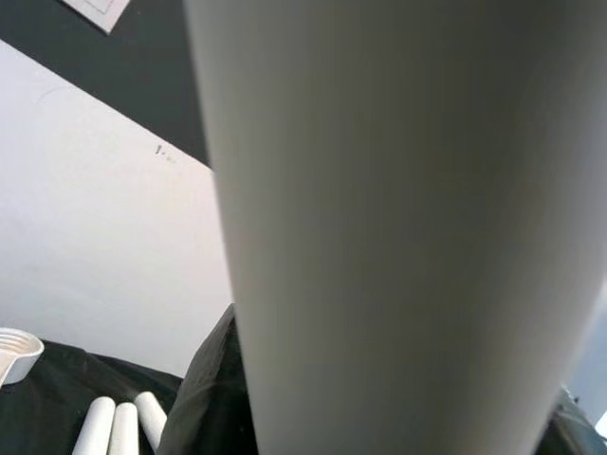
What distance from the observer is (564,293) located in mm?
68

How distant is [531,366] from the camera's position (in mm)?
63

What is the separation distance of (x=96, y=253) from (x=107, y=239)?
0.030m

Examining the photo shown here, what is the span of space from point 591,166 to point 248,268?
0.059 metres

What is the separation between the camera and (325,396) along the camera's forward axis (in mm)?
64

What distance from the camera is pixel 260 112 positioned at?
0.060m

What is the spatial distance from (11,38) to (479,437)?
2.164 feet

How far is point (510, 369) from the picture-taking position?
0.061m

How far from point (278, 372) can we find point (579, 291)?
0.196ft

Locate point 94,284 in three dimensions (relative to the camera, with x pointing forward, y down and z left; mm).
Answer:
(637, 97, 360)

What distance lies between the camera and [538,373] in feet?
0.210

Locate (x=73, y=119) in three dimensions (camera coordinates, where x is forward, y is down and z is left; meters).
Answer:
(0.566, -0.159, 0.351)

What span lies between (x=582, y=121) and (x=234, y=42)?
5.3 cm

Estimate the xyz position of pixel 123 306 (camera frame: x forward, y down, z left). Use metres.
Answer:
(0.667, 0.140, 0.325)

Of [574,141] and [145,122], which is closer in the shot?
[574,141]

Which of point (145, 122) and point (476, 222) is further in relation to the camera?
point (145, 122)

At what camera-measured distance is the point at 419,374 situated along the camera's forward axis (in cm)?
5.7

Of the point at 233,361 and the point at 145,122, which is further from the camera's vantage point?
the point at 145,122

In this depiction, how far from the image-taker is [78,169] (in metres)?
0.583

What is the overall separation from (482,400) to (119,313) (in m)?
0.716

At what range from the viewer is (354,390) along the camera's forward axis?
6.1cm
